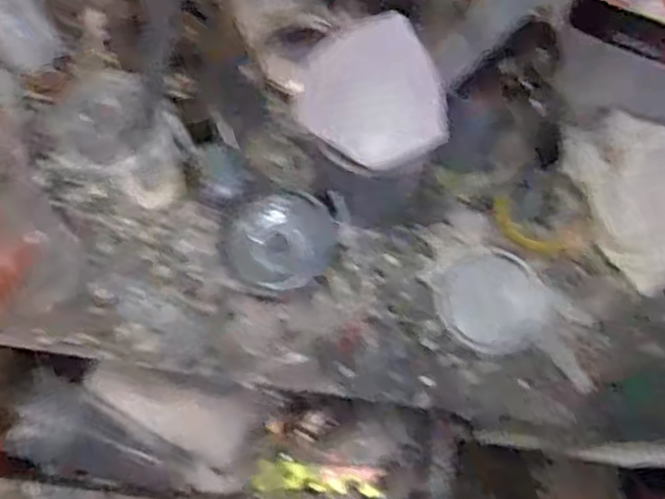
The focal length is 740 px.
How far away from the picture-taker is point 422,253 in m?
0.688

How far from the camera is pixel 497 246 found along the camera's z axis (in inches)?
27.12

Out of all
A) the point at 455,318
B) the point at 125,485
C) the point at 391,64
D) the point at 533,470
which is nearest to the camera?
the point at 391,64

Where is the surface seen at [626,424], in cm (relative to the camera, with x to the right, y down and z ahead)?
(28.1, 16.7, 70.0)

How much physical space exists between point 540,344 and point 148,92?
0.398 metres

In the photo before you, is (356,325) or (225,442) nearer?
(356,325)

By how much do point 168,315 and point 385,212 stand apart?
0.222 m

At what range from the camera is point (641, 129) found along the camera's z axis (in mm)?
669

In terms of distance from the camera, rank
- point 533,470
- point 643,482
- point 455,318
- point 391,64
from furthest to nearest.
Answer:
1. point 533,470
2. point 643,482
3. point 455,318
4. point 391,64

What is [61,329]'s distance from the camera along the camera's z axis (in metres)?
0.700

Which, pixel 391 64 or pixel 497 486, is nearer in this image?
pixel 391 64

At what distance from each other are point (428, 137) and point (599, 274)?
0.226 m

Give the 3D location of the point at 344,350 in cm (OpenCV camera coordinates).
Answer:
(1.1, 9.2, 67.2)

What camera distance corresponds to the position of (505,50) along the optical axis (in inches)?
22.06

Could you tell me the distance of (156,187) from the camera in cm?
68.6

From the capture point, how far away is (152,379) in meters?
0.803

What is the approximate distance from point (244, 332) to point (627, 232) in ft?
1.202

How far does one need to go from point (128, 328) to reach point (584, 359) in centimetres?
41.5

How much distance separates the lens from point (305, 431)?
0.847m

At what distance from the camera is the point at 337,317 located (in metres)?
0.675

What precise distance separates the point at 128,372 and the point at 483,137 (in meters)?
0.444

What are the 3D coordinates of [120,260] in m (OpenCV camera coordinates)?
(-0.197, 0.010, 0.694)

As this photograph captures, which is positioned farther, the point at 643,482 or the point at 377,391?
the point at 643,482
